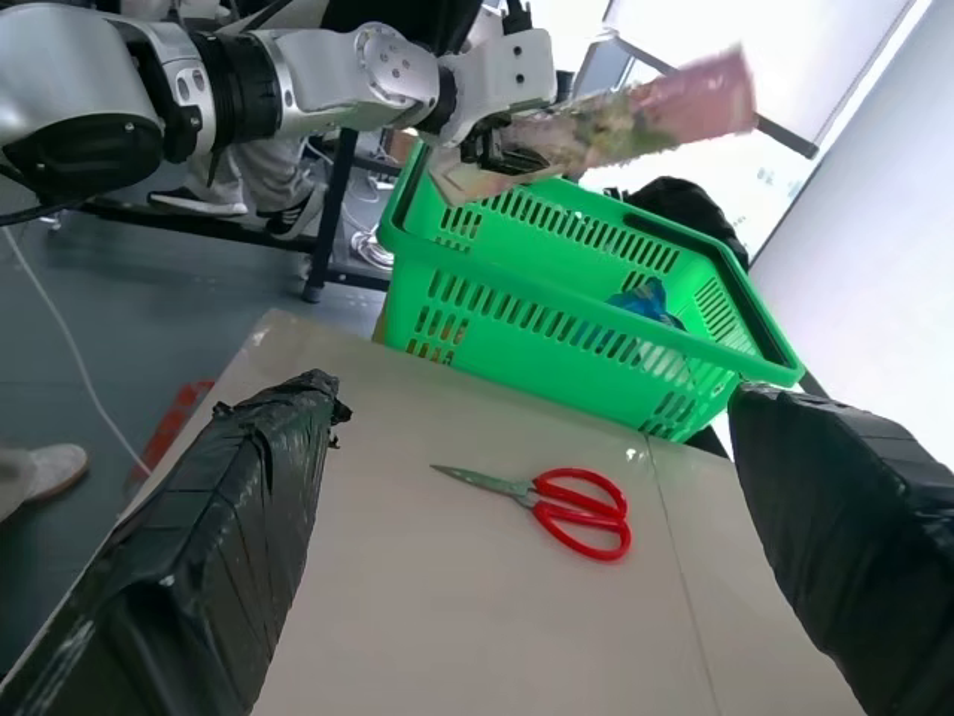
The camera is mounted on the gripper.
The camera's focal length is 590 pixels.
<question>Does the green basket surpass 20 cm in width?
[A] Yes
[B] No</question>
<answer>[A]</answer>
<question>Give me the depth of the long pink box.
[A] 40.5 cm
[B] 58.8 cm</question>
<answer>[A]</answer>
